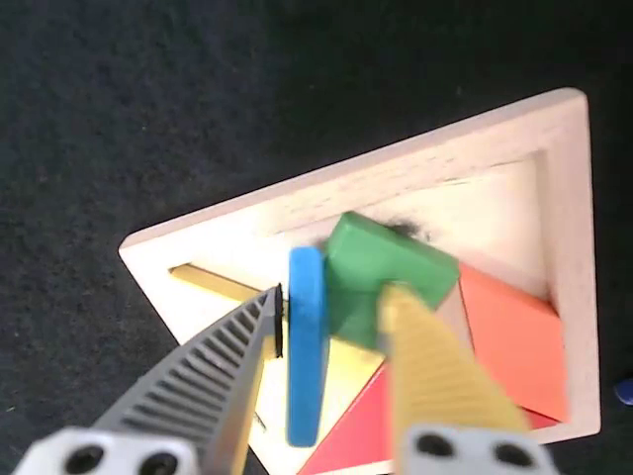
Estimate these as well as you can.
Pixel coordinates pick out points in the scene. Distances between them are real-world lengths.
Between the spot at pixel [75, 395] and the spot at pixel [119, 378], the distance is 1.9 centimetres.
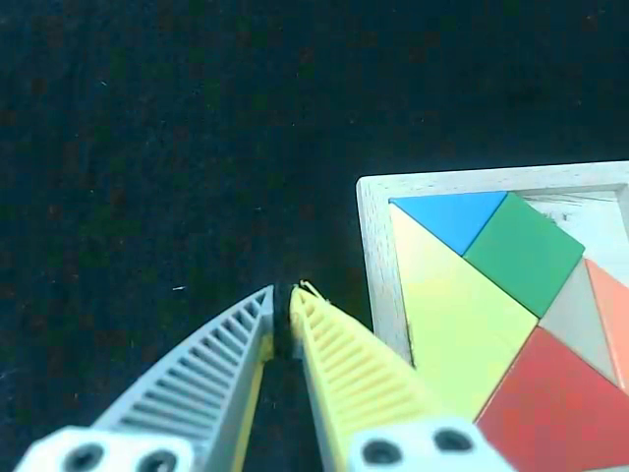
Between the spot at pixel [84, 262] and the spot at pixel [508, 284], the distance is 16.3 centimetres.
